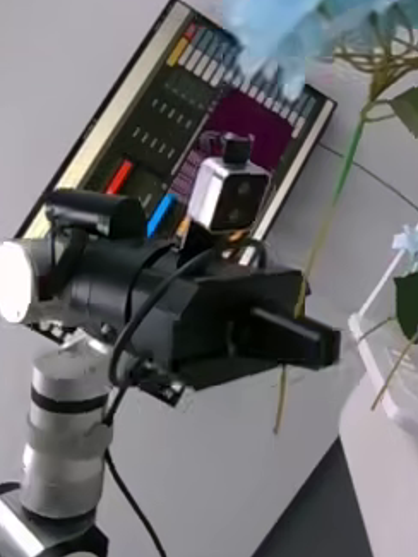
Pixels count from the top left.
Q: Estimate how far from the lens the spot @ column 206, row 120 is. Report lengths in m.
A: 2.07 metres
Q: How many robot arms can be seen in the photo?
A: There is one robot arm in the photo.
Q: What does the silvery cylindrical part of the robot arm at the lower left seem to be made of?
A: It seems to be made of metal.
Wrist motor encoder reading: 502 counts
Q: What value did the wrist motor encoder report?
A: 502 counts
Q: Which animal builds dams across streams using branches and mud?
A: The beaver builds dams from branches and mud.
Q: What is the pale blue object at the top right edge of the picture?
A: A flower
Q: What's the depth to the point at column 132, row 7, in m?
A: 2.19 metres
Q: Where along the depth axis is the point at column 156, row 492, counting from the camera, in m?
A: 2.80 metres
